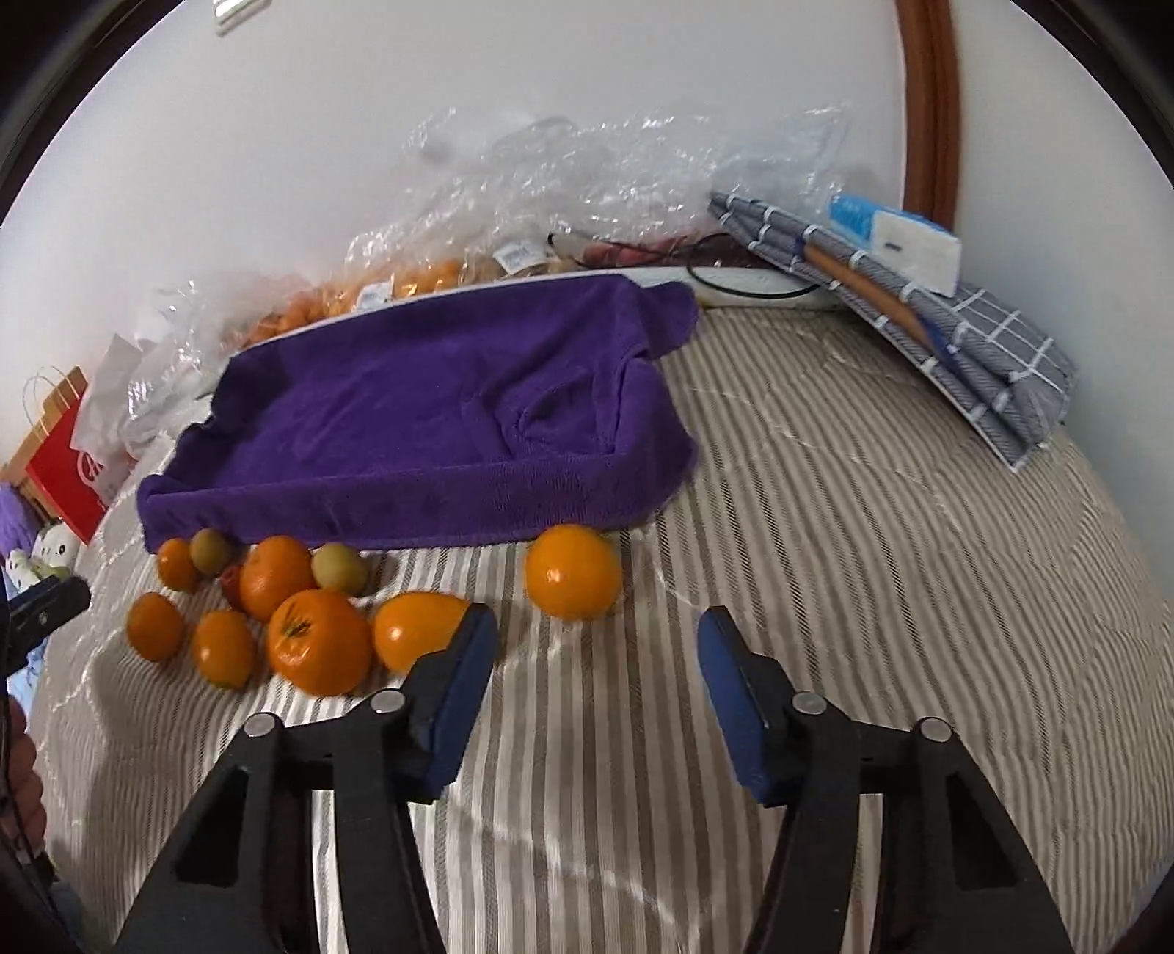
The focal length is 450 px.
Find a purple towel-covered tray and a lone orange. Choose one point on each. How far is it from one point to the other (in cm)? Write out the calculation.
Purple towel-covered tray: at (439, 412), depth: about 25.7 cm
Lone orange: at (572, 570), depth: about 15.1 cm
Difference in the image plane: about 11.4 cm
Depth difference = 25.7 - 15.1 = 10.6 cm
Total distance = sqrt(difference in the image plane^2 + depth difference^2) = sqrt(11.4^2 + 10.6^2) = 15.6 cm
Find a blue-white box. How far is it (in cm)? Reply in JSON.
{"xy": [915, 252], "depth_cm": 25.8}
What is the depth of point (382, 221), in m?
0.400
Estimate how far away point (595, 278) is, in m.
0.300
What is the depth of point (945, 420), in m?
0.218
